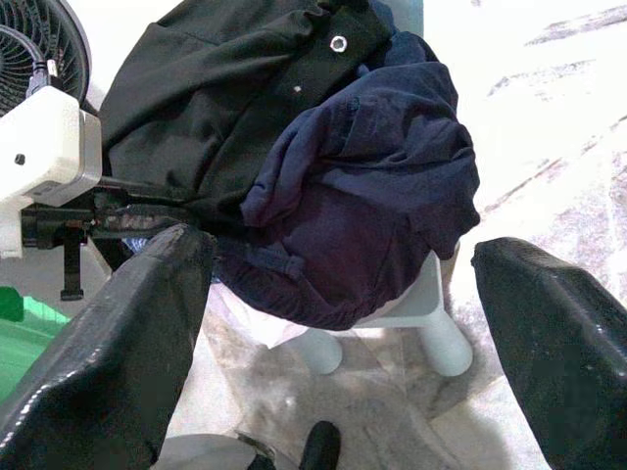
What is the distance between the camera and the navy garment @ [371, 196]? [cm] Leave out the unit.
29
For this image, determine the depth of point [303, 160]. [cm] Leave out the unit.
28
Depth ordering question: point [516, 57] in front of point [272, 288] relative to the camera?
No.
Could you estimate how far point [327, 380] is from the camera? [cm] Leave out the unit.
83
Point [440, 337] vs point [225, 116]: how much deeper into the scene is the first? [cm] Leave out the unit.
35
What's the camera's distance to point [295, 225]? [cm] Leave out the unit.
29
